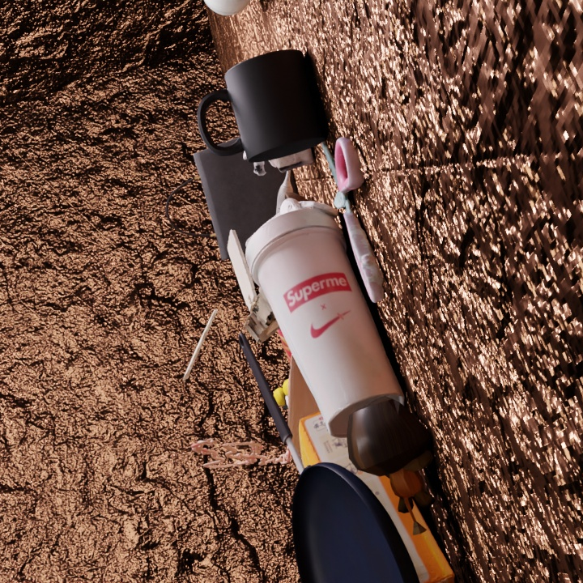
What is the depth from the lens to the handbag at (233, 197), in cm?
111.7
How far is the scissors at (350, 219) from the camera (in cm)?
58.7
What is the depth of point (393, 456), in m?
0.522
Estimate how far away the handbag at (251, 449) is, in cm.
85.1
